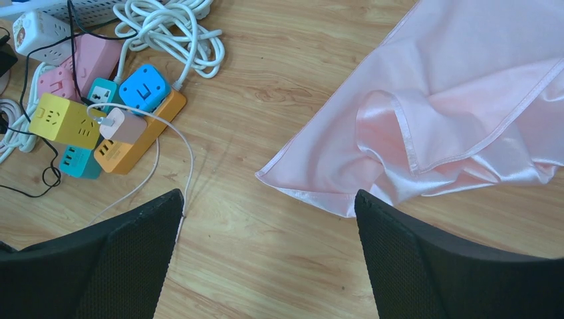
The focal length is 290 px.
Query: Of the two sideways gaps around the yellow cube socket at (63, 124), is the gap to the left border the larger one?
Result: no
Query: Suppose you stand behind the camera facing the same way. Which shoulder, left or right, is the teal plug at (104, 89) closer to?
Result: left
